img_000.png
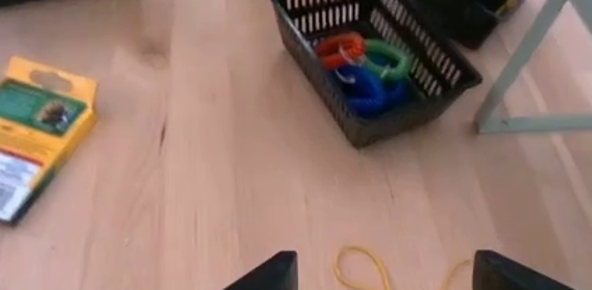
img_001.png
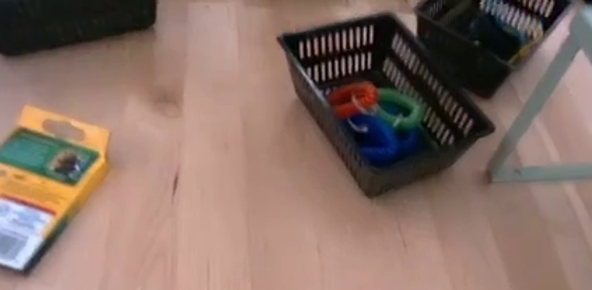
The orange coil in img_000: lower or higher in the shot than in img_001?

Higher.

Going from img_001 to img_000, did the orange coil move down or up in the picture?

Up.

